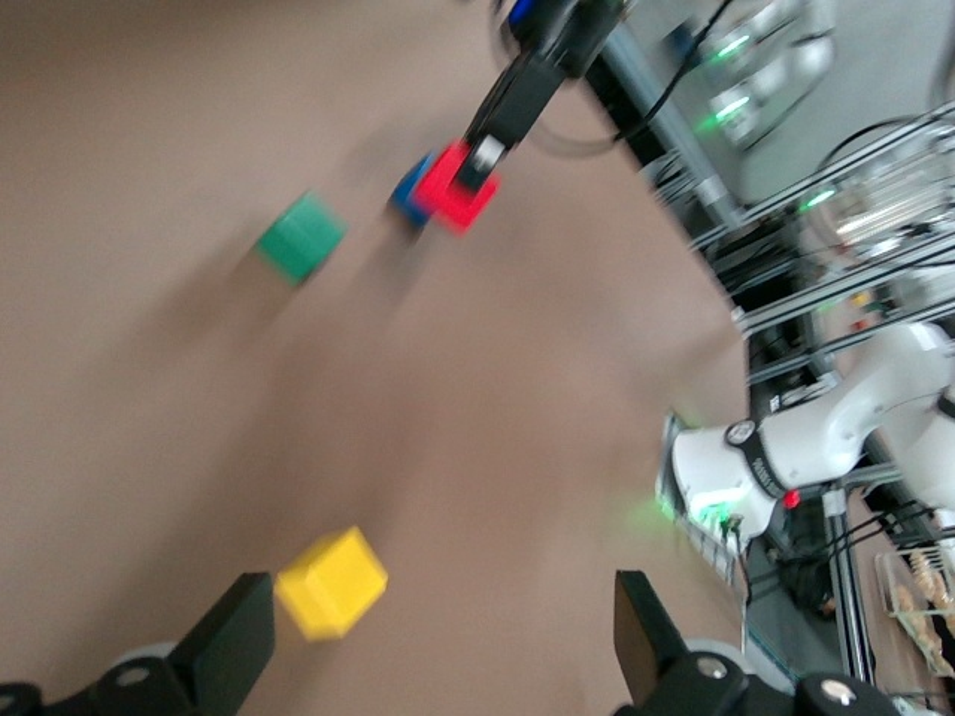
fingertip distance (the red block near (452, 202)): 15 in
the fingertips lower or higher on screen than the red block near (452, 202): lower
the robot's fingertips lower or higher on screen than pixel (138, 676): higher
